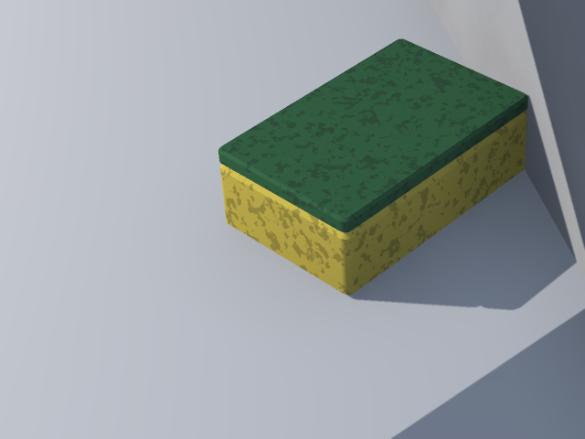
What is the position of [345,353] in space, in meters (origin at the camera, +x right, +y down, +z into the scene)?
(0.017, 0.041, 0.447)

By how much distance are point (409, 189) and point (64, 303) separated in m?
0.119

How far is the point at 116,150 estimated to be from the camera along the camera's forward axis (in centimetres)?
54.0

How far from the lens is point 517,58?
19.73 inches

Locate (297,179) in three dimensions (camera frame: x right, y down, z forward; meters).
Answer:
(0.002, -0.013, 0.464)

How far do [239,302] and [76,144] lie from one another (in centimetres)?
11.3

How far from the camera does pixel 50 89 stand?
576 millimetres

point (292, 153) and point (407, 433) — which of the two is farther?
point (292, 153)

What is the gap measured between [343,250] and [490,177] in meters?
0.072

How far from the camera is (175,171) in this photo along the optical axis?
0.527 metres

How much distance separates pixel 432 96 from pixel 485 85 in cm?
1.9

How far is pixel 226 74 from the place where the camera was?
1.892 feet

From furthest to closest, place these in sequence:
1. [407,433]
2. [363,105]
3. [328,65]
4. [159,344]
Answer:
[328,65] → [363,105] → [159,344] → [407,433]

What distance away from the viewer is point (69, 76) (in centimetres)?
58.3

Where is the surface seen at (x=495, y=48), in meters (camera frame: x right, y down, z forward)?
(0.074, -0.062, 0.526)

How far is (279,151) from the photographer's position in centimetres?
47.7

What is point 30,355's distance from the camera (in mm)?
455

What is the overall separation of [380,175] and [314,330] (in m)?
0.054

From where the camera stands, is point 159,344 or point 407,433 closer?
point 407,433

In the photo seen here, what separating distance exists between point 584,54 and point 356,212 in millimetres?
84

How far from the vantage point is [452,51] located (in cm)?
58.0

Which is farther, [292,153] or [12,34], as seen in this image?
[12,34]

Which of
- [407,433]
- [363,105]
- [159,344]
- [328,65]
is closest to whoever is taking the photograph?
[407,433]
